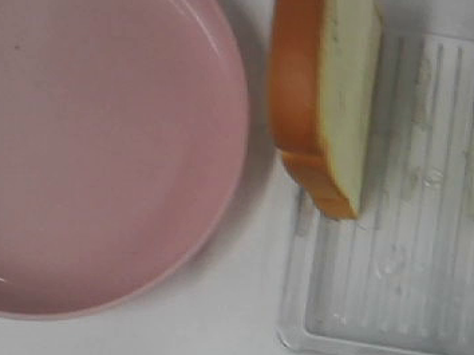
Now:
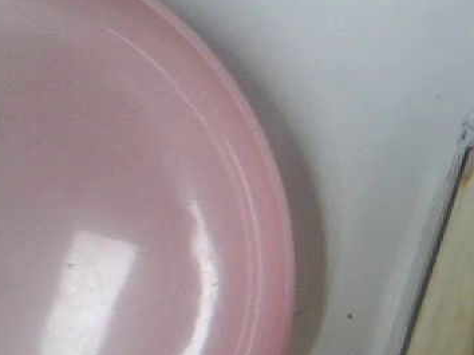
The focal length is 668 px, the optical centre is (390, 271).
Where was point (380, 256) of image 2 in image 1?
hidden
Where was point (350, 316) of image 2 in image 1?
hidden
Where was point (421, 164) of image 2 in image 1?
hidden
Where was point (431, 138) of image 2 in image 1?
out of view
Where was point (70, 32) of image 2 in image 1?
out of view
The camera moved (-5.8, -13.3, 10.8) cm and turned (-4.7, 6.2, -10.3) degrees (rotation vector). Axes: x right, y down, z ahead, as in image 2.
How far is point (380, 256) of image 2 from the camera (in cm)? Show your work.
Match in image 1: hidden, so can't triangulate
Depth ≈ 23.9 cm
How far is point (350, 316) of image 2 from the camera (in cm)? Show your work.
Match in image 1: hidden, so can't triangulate
Depth ≈ 23.8 cm
